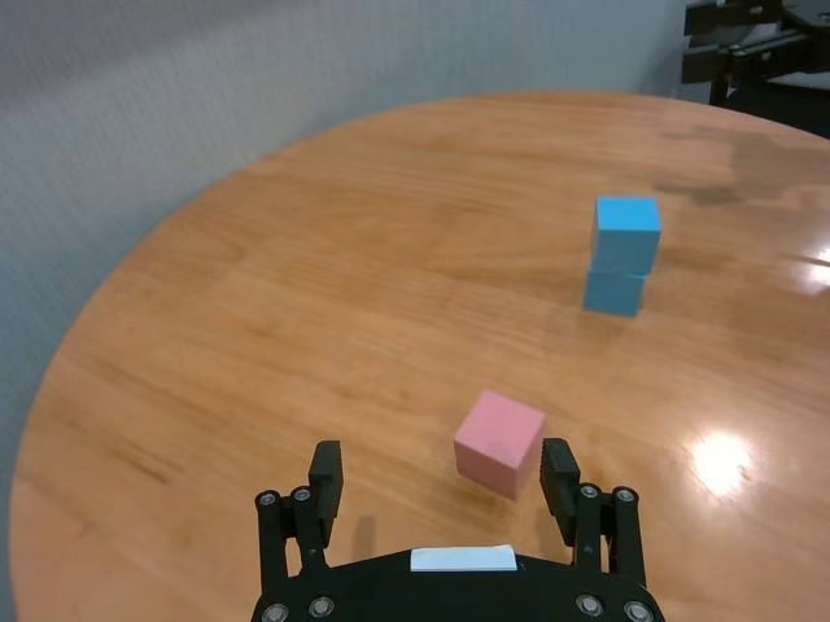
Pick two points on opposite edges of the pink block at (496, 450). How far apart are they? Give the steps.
True size ≈ 3.9 cm
Opposite edges: (481, 482), (520, 403)
Size in the image = √((520 − 481)² + (482 − 403)²) = 88 px
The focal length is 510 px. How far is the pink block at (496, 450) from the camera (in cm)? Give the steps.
Distance from the camera = focal length × true size / size in the image = 510 × 3.9 / 88 = 22.6 cm
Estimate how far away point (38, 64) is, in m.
0.35
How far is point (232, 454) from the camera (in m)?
0.26
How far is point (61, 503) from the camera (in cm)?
25.4
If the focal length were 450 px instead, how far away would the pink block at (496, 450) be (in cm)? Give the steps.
Distance from the camera = focal length × true size / size in the image = 450 × 3.9 / 88 = 19.9 cm
